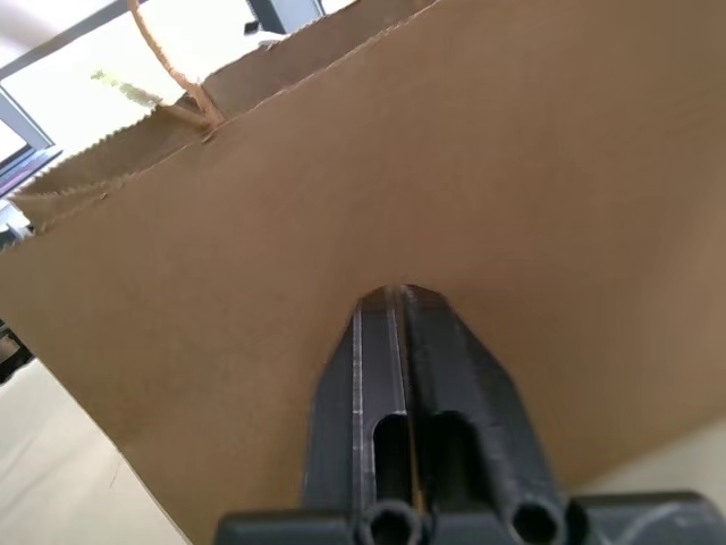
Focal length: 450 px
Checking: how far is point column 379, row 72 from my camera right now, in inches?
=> About 3.6 in.
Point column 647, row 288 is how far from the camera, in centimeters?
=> About 10.4 cm.
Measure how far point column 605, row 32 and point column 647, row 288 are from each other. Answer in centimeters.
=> About 5.8 cm.
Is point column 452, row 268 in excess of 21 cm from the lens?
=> No.
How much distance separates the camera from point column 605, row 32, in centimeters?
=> About 9.0 cm.
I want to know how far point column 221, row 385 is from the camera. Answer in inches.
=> About 4.3 in.
